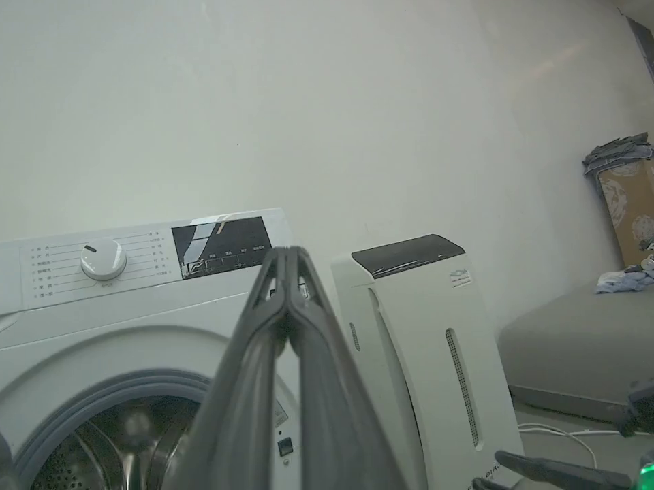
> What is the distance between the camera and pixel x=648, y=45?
264.1cm from the camera.
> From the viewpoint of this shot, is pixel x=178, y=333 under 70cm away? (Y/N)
Y
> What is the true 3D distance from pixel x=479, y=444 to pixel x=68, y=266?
It's about 103.4cm.
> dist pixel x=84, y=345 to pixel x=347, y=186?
Best guess: 93.7cm.
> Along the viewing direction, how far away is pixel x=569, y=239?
It's 173.4cm away.
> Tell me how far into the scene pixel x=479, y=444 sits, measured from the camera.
Close to 91.7cm.
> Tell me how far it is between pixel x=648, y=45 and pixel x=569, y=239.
Around 224.7cm.
